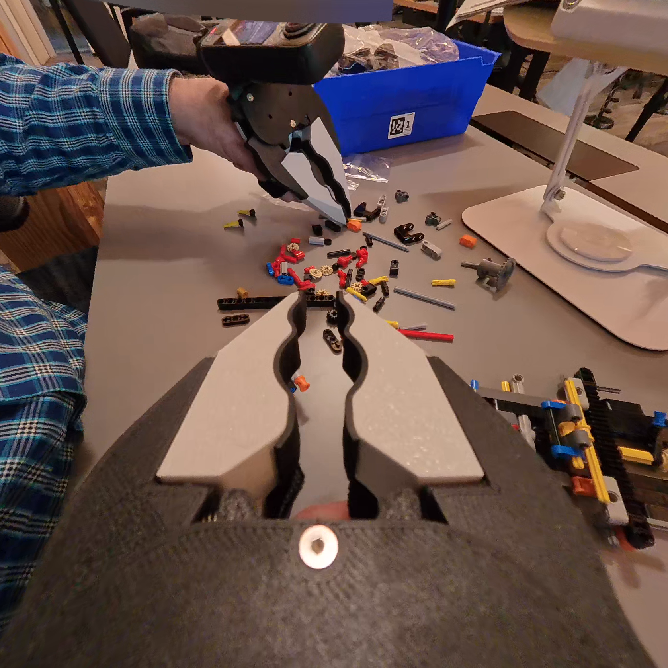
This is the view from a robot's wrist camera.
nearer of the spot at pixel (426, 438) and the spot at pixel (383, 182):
the spot at pixel (426, 438)
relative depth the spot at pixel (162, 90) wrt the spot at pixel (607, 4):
6 cm
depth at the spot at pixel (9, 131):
27 cm
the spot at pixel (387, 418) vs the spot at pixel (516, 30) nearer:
the spot at pixel (387, 418)
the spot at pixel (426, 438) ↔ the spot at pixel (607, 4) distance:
32 cm
